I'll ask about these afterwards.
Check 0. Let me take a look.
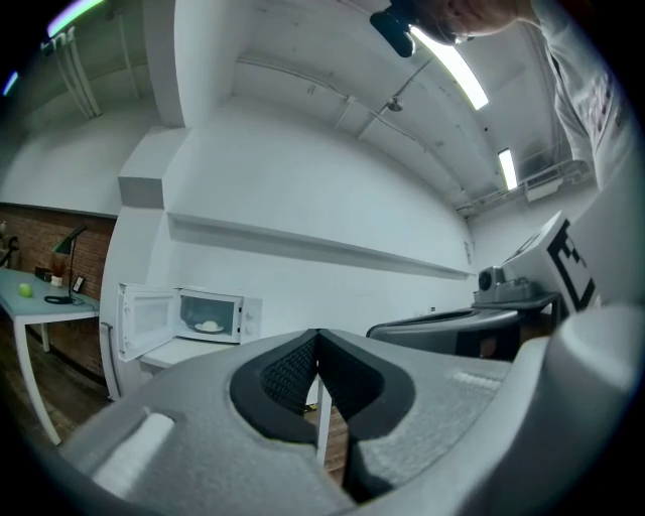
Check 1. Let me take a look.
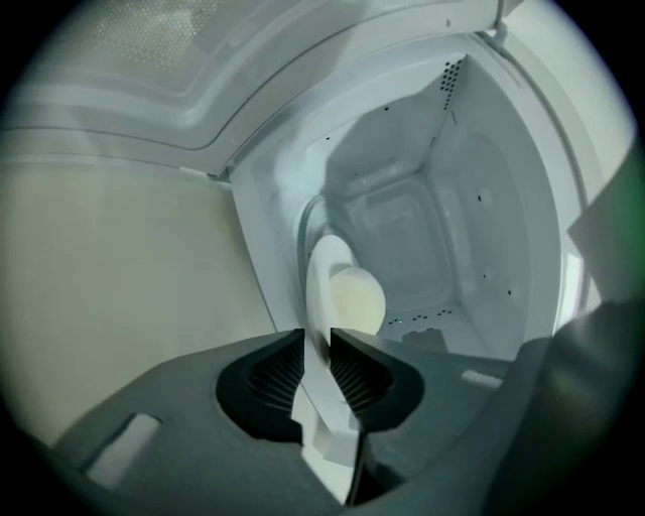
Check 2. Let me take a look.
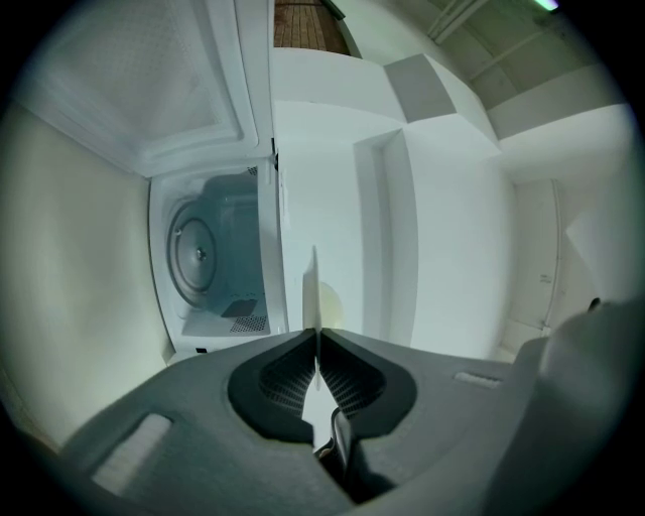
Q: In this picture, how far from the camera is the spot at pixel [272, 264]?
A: 23 centimetres
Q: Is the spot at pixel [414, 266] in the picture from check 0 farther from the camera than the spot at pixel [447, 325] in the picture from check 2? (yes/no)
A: yes
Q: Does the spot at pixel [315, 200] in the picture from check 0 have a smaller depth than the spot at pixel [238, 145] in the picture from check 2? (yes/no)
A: no
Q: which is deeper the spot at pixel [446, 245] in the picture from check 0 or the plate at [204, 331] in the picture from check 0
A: the spot at pixel [446, 245] in the picture from check 0
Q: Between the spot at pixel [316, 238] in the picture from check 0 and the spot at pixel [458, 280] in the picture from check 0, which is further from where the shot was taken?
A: the spot at pixel [458, 280] in the picture from check 0
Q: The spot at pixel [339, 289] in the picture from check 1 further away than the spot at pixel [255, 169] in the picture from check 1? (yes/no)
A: yes
